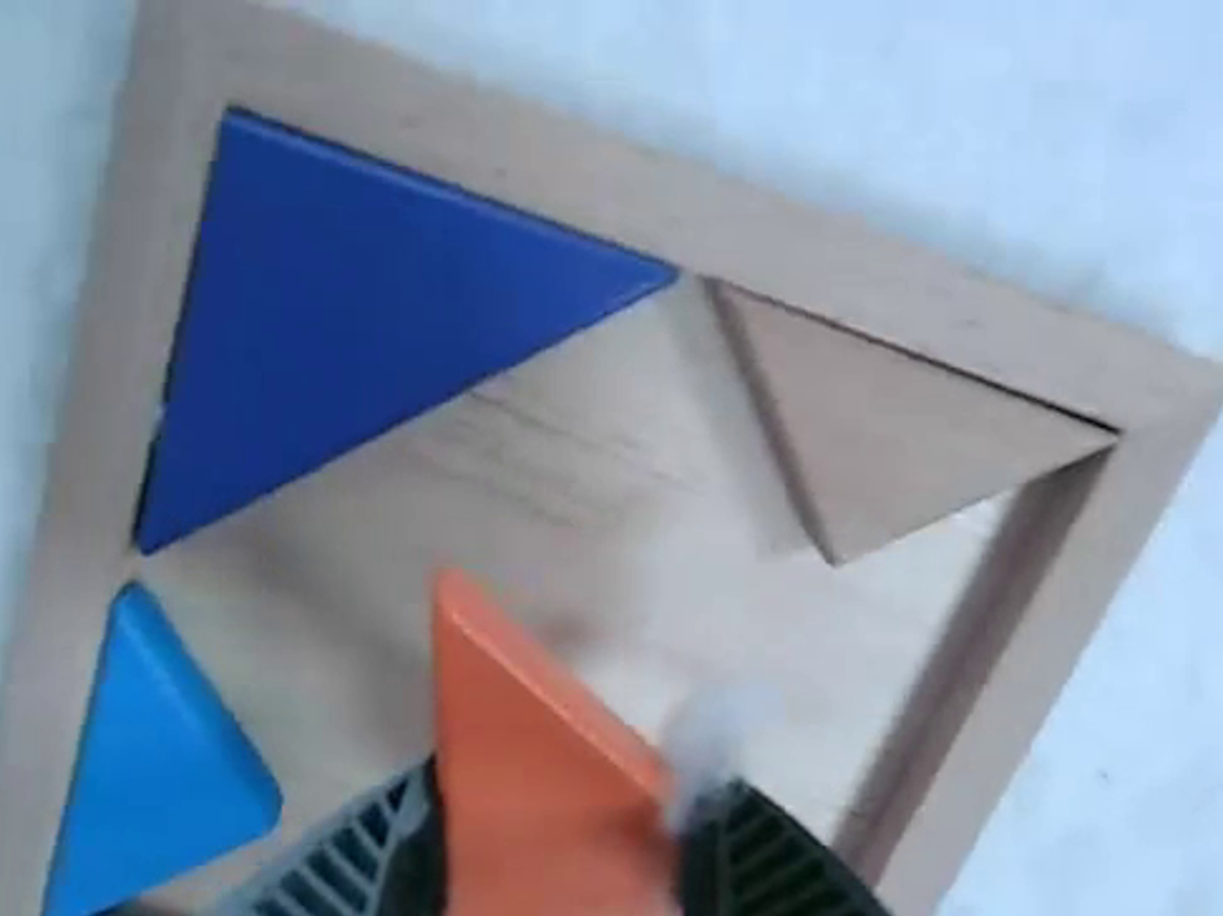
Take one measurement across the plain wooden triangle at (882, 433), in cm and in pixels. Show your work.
True span ≈ 2.5 cm
Edge pixels: (833, 562), (911, 357)
Span in the image = √((911 - 833)² + (562 - 357)²) = 219 px
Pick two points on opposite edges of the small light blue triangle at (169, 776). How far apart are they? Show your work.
True span ≈ 2.5 cm
Edge pixels: (78, 755), (281, 803)
Span in the image = √((281 - 78)² + (803 - 755)²) = 209 px
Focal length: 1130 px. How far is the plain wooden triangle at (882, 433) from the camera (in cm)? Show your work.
Distance from the camera = focal length · true span / span in the image = 1130 · 2.5 / 219 = 12.9 cm
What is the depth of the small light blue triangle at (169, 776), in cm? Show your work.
Distance from the camera = focal length · true span / span in the image = 1130 · 2.5 / 209 = 13.5 cm
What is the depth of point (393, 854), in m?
0.11
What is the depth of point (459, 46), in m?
0.12
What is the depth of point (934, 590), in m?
0.14
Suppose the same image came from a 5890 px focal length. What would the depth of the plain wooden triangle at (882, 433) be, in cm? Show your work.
Distance from the camera = focal length · true span / span in the image = 5890 · 2.5 / 219 = 67.2 cm
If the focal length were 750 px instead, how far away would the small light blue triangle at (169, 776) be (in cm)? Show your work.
Distance from the camera = focal length · true span / span in the image = 750 · 2.5 / 209 = 9.0 cm
